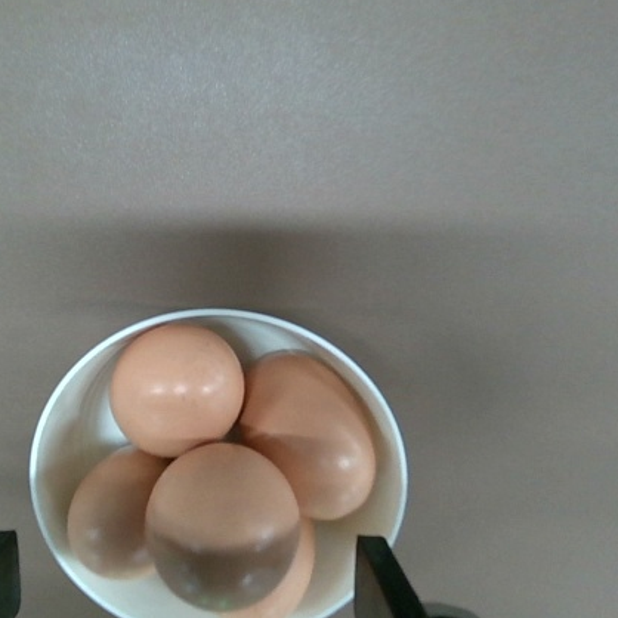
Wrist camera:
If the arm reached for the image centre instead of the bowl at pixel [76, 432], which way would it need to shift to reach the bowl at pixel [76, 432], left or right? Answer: left
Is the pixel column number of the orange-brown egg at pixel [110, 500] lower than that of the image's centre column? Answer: yes
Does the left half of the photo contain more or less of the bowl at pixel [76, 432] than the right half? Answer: more
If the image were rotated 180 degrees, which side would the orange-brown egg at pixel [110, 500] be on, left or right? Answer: right
